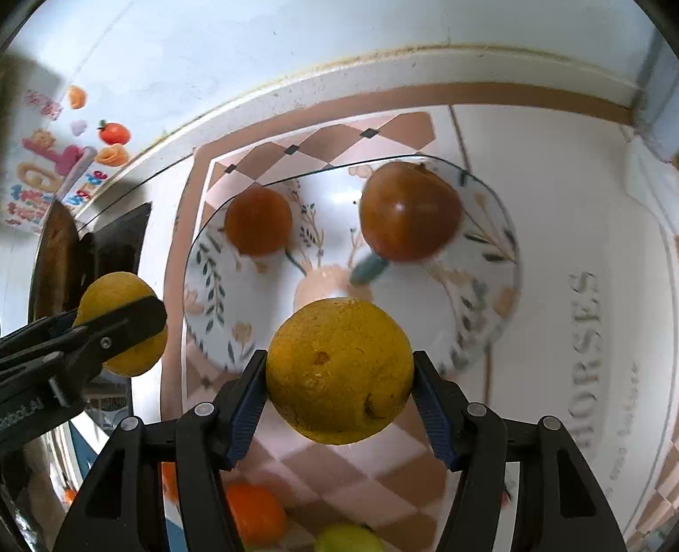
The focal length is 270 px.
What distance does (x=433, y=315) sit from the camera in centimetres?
17.9

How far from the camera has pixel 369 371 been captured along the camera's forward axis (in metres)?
0.09

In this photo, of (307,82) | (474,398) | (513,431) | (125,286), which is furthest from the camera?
(307,82)

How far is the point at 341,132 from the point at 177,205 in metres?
0.24

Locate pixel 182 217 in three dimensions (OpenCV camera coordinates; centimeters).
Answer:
(-20.0, -7.6, 30.4)

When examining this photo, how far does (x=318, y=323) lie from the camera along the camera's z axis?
0.10 metres

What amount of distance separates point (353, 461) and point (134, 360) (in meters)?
0.17

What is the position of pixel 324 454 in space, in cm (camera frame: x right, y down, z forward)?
(-1.2, 14.5, 18.8)

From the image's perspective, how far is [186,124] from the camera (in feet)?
0.96

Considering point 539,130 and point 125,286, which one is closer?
point 125,286

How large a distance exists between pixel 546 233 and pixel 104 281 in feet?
0.96

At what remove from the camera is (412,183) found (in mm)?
142

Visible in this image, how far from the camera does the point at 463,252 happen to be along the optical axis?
0.18 m

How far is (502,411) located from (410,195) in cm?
16.2

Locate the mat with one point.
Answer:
(582, 361)

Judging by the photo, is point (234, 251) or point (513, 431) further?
point (234, 251)

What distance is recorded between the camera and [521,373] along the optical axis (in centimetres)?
15.6

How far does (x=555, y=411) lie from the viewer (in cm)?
13.8
